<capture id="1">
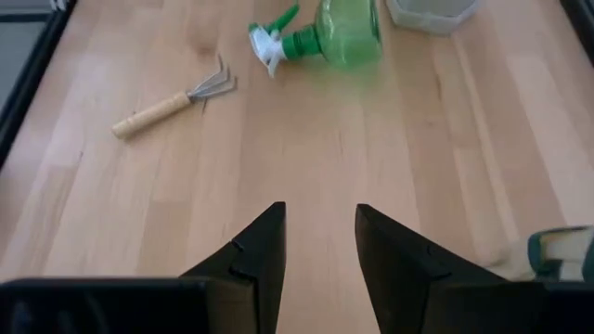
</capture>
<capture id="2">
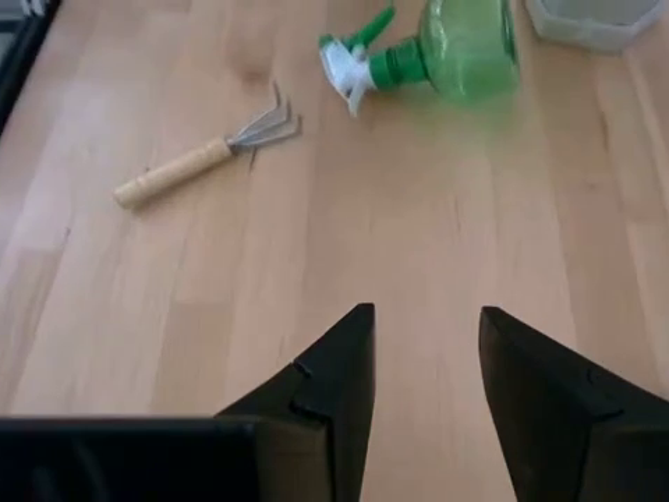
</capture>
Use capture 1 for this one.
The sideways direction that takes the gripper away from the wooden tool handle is right.
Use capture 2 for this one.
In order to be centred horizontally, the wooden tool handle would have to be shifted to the right.
